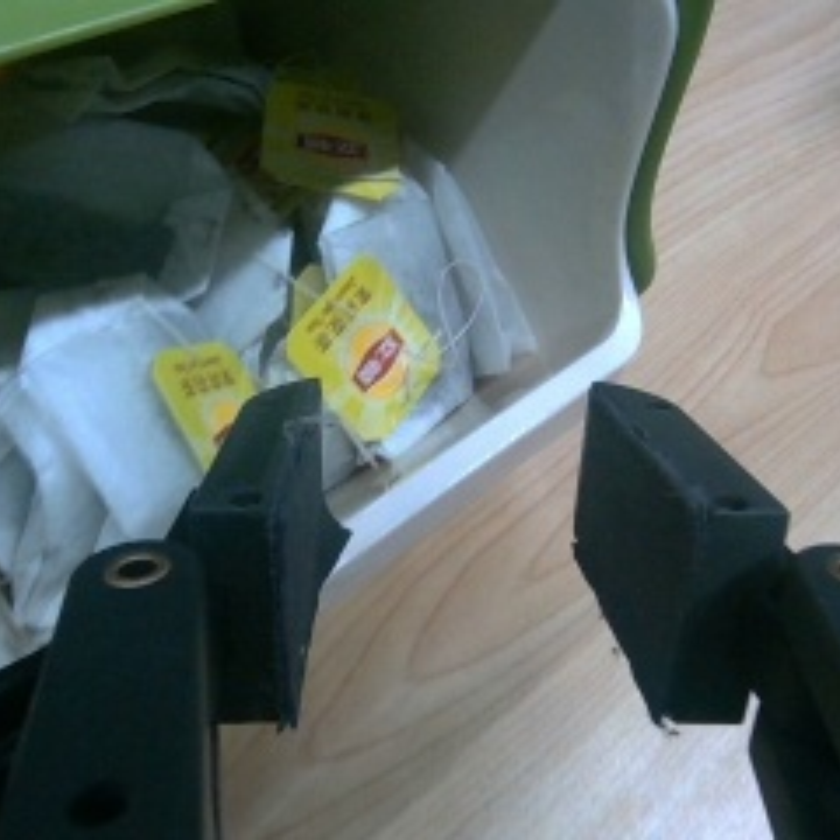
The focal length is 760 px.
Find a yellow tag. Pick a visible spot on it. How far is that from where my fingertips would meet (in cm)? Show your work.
Where the fingertips would meet: pixel (454, 464), depth ≈ 11.2 cm
Yellow tag: pixel (362, 344), depth ≈ 15.5 cm
Ahead = object depth − fingertip depth = 15.5 − 11.2 = 4.3 cm
Right of the fingertips ≈ -1.5 cm
Down from the fingertips ≈ -2.2 cm
Straight-line distance = √(ahead² + right² + down²) = √(4.3² + (-1.5)² + (-2.2)²) = 5.1 cm
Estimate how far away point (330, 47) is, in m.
0.183
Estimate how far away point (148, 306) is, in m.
0.136
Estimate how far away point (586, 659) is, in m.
0.176
